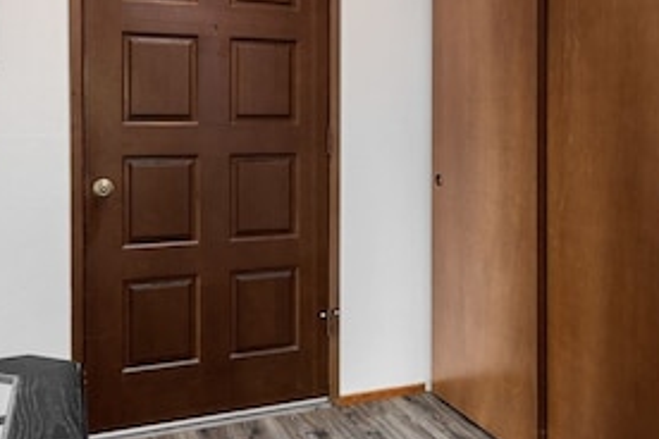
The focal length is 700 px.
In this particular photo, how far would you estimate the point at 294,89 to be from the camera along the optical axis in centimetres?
275

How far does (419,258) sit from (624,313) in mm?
1132

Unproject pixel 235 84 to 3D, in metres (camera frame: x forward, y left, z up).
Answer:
(2.66, 0.35, 0.52)

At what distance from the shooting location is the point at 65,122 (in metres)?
2.47

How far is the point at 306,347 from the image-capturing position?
2925 mm

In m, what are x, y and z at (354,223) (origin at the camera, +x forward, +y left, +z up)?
(2.87, -0.11, 0.00)

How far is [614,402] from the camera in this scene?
2.03m

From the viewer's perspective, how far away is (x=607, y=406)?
6.79 feet

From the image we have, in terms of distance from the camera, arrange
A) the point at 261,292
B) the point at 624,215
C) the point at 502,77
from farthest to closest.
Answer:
the point at 261,292, the point at 502,77, the point at 624,215

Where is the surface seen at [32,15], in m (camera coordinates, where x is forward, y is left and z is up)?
(2.38, 0.99, 0.70)

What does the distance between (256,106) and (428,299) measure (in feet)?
3.58

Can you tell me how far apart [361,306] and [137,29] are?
1381mm

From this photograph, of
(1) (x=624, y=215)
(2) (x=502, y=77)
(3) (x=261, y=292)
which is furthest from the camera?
(3) (x=261, y=292)

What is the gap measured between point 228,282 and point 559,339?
124 centimetres

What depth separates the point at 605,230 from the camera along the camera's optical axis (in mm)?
1988

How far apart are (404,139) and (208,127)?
0.79 metres

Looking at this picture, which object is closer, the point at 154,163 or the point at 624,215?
the point at 624,215

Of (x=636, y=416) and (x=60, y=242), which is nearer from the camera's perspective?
(x=636, y=416)

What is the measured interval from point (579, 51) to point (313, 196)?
1.22 m

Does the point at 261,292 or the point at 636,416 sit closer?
the point at 636,416

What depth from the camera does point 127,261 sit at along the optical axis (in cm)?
263

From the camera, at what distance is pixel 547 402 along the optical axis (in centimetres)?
235

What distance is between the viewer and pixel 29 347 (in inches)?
100
